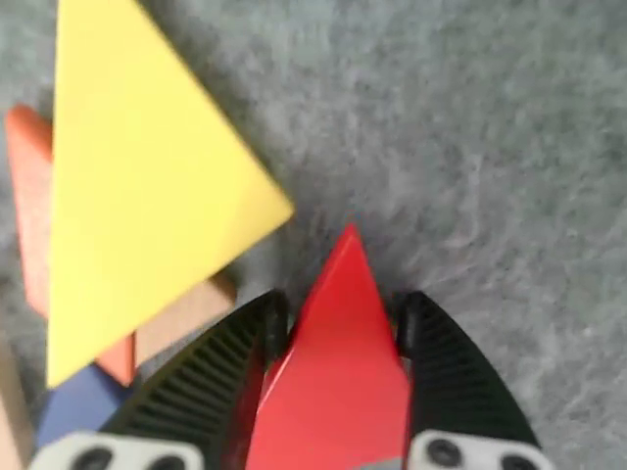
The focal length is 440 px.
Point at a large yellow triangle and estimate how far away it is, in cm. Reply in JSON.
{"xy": [138, 187], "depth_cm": 9.1}
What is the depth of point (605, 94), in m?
0.10
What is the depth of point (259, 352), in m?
0.10
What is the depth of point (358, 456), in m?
0.13
